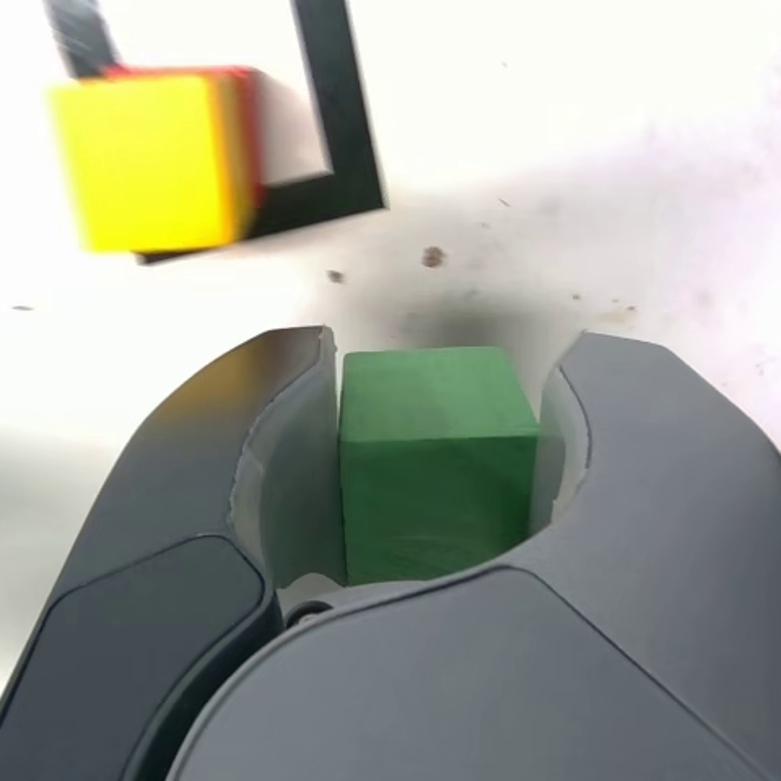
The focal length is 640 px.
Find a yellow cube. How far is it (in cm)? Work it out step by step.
Position in the image: (155, 147)
Edge pixels: (143, 76), (165, 249)
Size in pixels = sqrt((165 - 143)^2 + (249 - 76)^2) = 174 px
Real size ≈ 4.0 cm
Depth = focal length * real size / size in pixels = 640 * 4.0 / 174 = 14.7 cm
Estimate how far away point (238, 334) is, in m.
0.26
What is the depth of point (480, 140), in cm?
22.8
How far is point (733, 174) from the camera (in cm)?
23.4
